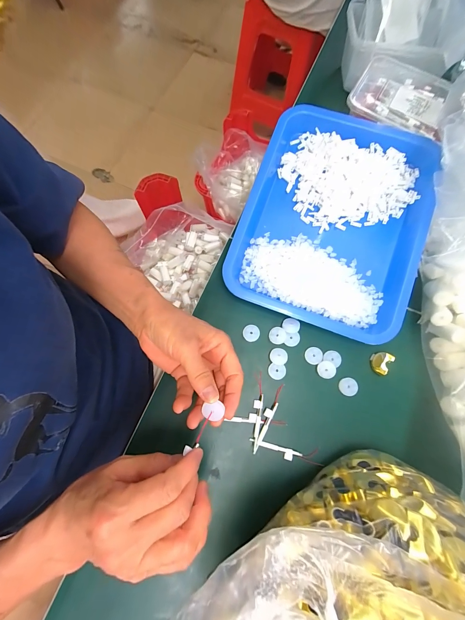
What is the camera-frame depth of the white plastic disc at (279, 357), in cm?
30.8
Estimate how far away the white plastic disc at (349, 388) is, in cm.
30.6
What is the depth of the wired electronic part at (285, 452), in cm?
28.7
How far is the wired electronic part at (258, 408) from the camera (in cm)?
29.6
